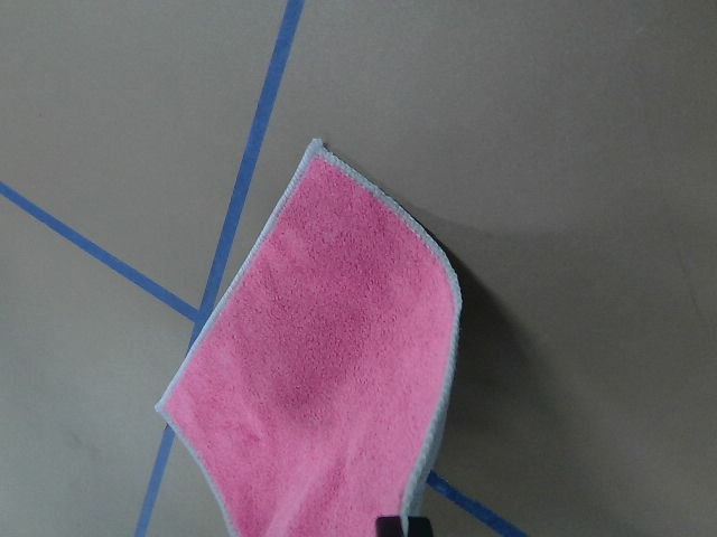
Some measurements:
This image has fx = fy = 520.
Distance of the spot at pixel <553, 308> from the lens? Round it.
0.25 metres
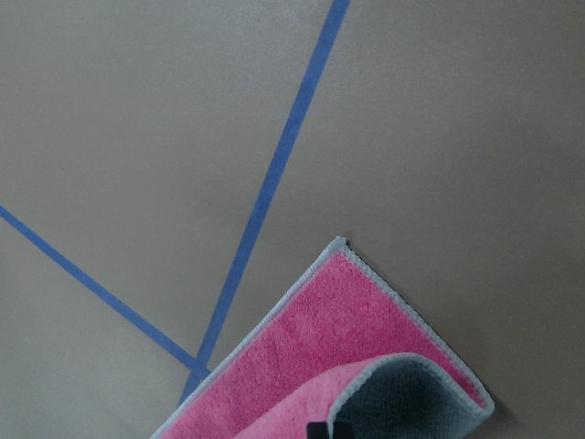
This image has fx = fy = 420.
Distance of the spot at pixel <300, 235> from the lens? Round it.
0.26 metres
